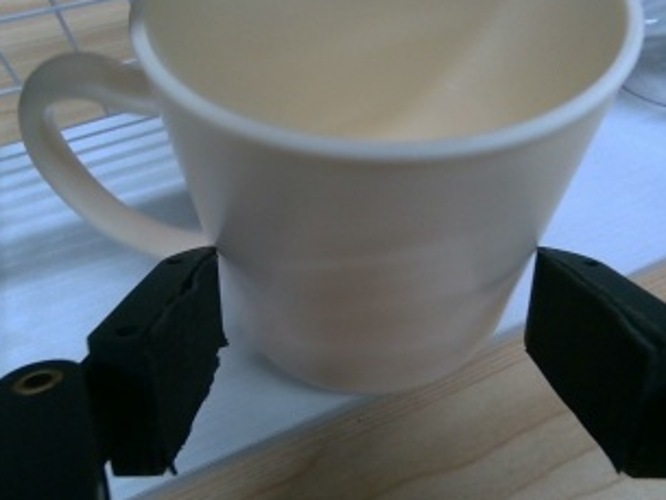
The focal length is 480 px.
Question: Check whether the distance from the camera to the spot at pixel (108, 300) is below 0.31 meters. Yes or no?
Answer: Yes

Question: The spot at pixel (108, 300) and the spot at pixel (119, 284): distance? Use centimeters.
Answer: They're about 0.6 centimeters apart.

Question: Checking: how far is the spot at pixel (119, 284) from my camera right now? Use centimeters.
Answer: 15.5 centimeters, roughly.

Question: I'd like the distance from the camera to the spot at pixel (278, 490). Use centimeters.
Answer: Depth: 13.3 centimeters.

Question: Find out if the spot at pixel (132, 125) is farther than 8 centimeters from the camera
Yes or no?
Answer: Yes

